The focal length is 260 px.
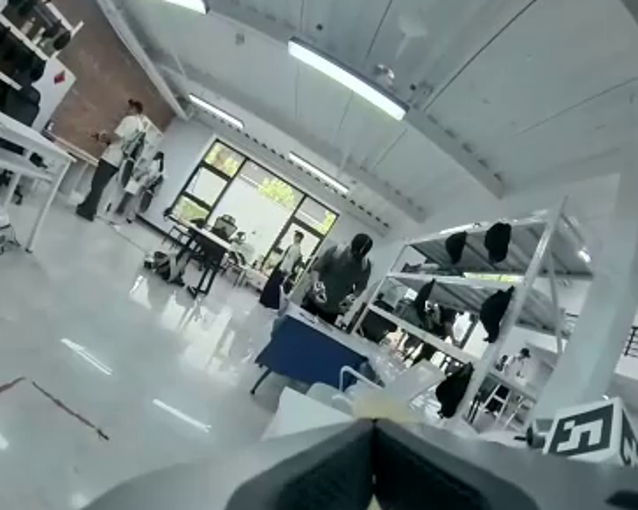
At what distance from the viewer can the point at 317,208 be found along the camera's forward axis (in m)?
4.653

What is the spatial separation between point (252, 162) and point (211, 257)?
76.54 inches

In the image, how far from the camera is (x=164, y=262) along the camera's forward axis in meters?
3.101

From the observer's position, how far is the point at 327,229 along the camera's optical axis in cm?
466.1

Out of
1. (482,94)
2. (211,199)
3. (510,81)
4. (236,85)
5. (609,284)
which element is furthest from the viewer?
(211,199)

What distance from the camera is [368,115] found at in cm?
297.3

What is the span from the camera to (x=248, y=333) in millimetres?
2993

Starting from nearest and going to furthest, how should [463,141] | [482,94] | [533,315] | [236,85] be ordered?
1. [533,315]
2. [482,94]
3. [463,141]
4. [236,85]

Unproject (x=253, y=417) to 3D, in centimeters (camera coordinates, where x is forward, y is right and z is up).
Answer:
(156.1, -46.2, -104.9)

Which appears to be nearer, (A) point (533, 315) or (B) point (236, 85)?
(A) point (533, 315)

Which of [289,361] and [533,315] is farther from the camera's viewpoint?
[289,361]

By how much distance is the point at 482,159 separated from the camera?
238.6 cm

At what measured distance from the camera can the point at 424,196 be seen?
3.841m

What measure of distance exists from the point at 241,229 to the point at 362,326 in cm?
278.2

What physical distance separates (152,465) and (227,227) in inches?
159.81

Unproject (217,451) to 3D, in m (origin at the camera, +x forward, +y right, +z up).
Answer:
(1.141, -0.566, -0.980)

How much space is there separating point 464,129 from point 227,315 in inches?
130.15

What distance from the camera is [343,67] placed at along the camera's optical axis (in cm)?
200.4

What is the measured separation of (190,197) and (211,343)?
3.281 metres

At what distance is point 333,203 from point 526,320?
12.221ft

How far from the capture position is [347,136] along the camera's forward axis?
12.023 ft

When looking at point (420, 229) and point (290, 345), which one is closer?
point (290, 345)

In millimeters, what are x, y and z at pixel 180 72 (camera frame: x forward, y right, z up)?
(4050, -2459, 3129)
